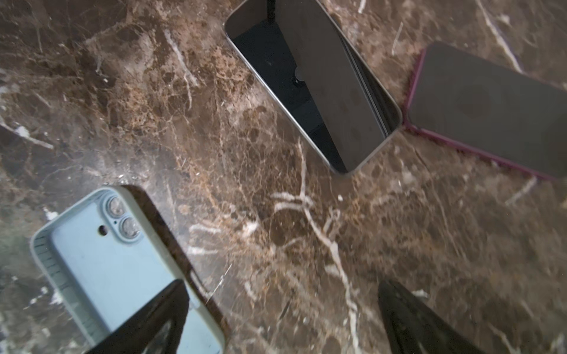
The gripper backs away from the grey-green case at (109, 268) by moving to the right.
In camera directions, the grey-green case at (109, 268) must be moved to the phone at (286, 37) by 13.5 centimetres right, 16.7 centimetres up and 0.3 centimetres forward.
